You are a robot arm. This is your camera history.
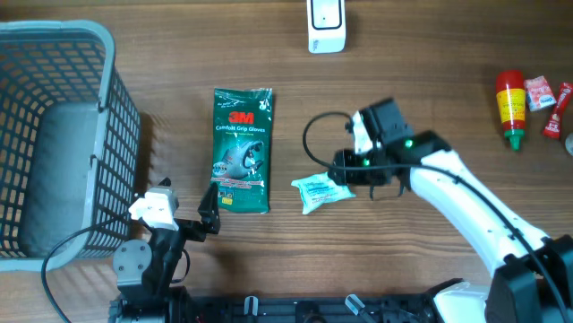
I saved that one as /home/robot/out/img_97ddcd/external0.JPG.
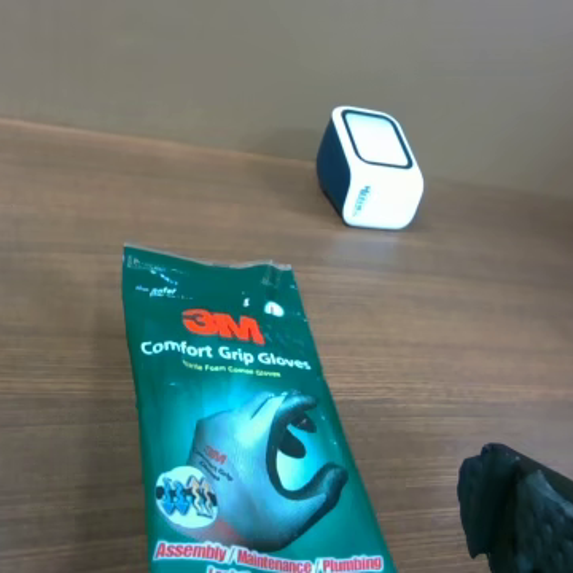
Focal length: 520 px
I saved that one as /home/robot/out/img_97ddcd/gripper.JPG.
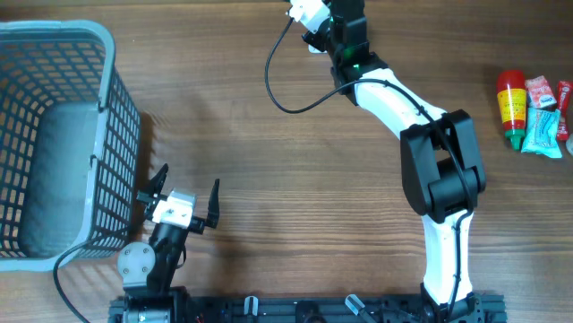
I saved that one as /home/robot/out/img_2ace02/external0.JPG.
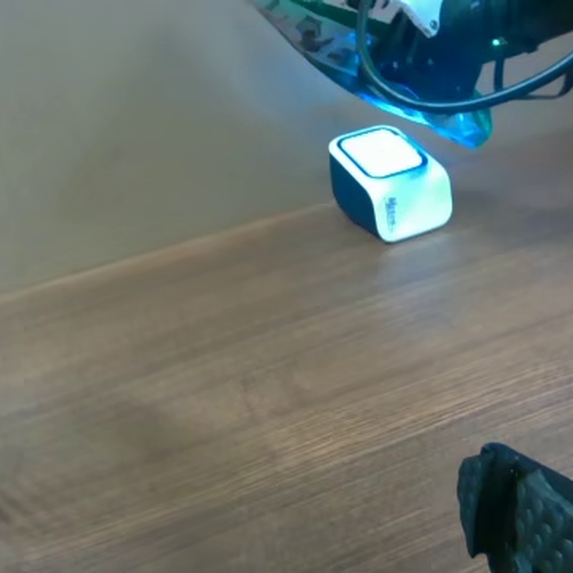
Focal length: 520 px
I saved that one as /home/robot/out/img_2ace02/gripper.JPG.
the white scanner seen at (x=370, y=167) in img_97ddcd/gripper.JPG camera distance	52.5 cm.
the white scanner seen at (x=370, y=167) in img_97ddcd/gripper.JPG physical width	11.1 cm.
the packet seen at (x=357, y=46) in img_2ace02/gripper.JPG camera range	38.3 cm.
